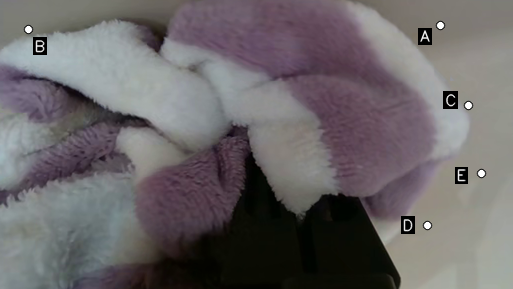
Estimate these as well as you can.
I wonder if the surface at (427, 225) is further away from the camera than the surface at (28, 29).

yep

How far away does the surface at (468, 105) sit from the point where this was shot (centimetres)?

15.2

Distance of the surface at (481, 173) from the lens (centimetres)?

15.7

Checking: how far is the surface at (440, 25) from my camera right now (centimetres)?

14.4

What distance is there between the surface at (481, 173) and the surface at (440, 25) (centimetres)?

7.5

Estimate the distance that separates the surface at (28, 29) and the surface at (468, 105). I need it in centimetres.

20.2

